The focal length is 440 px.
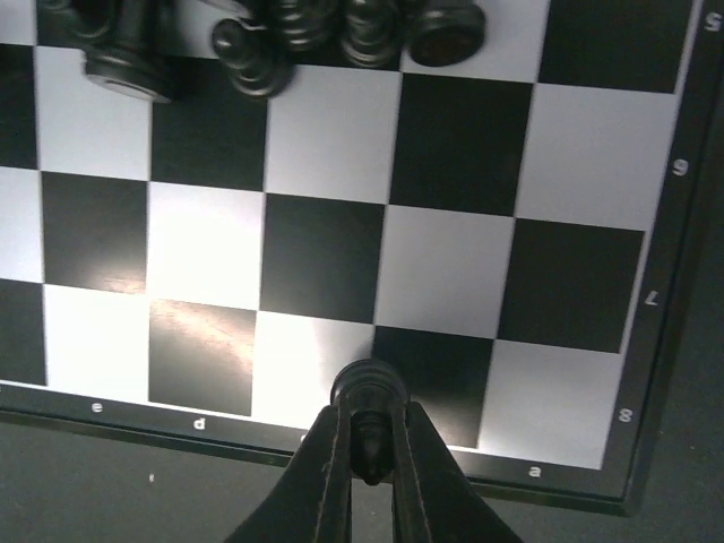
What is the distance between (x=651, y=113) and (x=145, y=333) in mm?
141

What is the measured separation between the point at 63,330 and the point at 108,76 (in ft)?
0.242

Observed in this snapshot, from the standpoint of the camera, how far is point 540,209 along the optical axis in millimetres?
108

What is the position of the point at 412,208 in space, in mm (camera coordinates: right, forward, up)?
(14, 111, 16)

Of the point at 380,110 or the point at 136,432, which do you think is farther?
the point at 136,432

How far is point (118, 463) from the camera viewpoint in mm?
151

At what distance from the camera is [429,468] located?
0.206 feet

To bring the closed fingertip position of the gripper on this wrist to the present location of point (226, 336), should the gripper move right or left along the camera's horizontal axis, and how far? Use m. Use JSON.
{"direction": "left", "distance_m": 0.039}

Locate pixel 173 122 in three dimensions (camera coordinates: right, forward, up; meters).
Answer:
(-0.047, 0.113, 0.038)

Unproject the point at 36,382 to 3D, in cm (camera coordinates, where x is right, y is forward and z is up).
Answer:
(-9.6, 13.1, -3.3)

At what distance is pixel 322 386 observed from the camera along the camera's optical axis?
0.398ft

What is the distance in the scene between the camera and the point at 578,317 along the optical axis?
111mm

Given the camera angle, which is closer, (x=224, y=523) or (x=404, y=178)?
(x=404, y=178)

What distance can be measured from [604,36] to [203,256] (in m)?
0.111

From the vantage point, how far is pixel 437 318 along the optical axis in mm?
115

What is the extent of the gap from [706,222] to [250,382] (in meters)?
0.123

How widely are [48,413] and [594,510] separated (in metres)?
0.161

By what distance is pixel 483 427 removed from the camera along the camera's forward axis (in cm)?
11.9

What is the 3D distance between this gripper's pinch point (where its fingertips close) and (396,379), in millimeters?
19

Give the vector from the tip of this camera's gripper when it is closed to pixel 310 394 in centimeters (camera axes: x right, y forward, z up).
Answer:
(-1.6, 2.7, 0.0)

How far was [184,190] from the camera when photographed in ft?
0.379

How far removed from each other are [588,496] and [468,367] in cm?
5.0

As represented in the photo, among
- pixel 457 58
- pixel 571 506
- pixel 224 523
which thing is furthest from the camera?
pixel 224 523

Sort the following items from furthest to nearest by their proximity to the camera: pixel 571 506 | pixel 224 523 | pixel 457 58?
pixel 224 523 > pixel 571 506 > pixel 457 58

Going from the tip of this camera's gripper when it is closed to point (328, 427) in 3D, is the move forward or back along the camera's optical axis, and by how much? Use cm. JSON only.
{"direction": "back", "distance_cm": 1.8}

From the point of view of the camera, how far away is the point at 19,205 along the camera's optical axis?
0.121 meters
